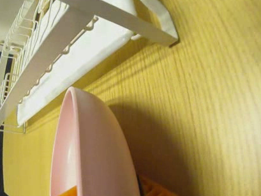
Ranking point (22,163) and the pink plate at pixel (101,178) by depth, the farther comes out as point (22,163).
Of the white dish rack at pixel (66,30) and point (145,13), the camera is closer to the white dish rack at pixel (66,30).
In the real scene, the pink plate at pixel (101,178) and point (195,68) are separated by 3.8 inches, point to point.
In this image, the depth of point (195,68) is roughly 5.2 inches.
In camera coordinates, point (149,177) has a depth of 5.7 inches.
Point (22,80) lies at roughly 6.6 inches from the camera.
